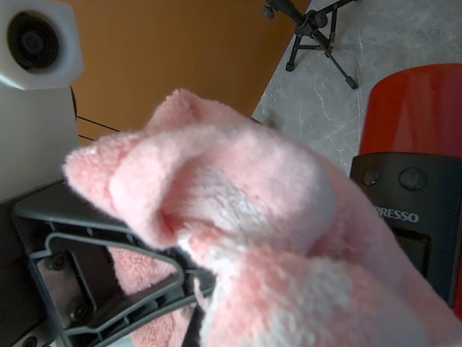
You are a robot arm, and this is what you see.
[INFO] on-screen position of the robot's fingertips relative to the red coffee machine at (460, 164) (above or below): below
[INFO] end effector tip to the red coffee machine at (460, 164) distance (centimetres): 14.4
